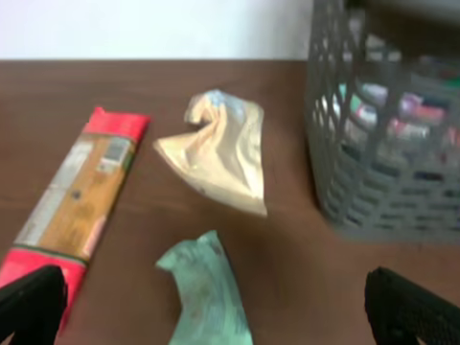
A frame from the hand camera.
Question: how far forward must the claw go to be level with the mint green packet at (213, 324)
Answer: The mint green packet at (213, 324): 113 mm.

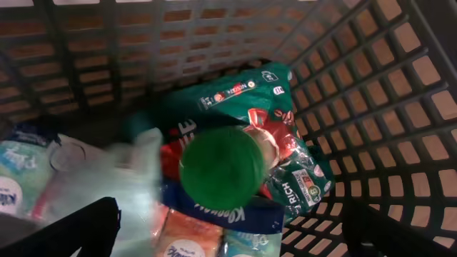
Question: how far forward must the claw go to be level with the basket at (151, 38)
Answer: The basket at (151, 38): 136 mm.

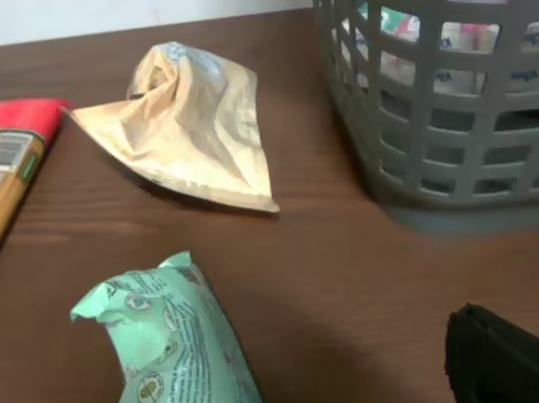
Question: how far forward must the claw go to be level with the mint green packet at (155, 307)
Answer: The mint green packet at (155, 307): 106 mm.

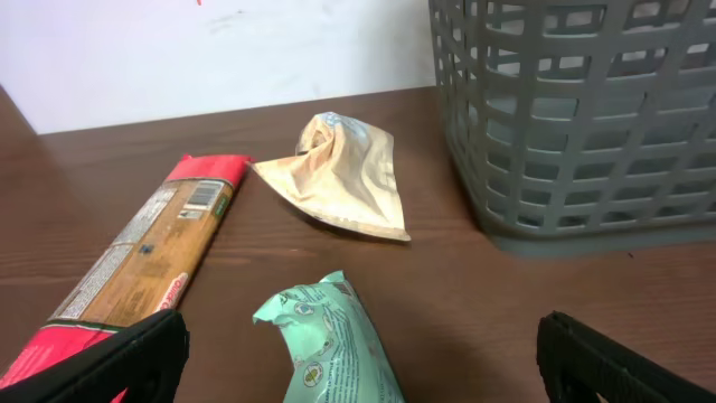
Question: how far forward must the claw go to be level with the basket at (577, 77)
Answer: The basket at (577, 77): 135 mm.

